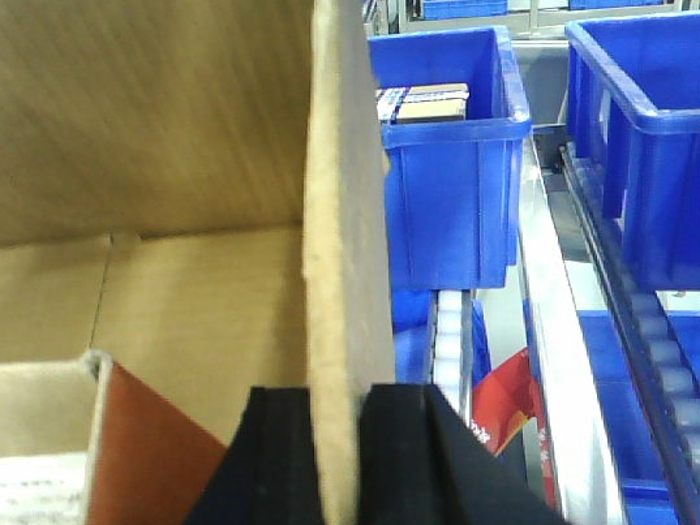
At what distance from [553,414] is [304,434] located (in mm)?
457

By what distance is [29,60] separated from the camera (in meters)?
0.24

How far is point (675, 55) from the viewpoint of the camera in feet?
2.83

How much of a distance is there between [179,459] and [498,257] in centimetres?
48.5

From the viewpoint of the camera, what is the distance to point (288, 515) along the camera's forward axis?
8.1cm

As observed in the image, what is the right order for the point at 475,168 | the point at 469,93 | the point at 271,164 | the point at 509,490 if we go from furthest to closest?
the point at 469,93, the point at 475,168, the point at 271,164, the point at 509,490

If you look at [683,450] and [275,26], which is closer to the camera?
[275,26]

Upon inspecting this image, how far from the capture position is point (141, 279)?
34.0 centimetres

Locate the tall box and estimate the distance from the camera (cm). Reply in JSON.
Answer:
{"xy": [343, 153], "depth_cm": 11.2}

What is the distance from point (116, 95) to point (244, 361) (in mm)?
129

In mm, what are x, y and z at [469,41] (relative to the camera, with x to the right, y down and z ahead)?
(162, -300, 877)

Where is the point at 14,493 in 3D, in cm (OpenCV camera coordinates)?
(-13.5, 9.3, 26.5)

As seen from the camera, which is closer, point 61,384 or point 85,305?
point 61,384

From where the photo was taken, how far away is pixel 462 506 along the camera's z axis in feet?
0.26

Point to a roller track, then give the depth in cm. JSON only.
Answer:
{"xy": [682, 413], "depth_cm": 48.6}

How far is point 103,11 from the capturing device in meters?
0.23

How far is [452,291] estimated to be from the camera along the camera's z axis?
0.69m

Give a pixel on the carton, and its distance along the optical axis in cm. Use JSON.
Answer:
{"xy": [141, 480], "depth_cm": 18.2}

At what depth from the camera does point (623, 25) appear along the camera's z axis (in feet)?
2.79

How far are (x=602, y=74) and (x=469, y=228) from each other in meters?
0.19
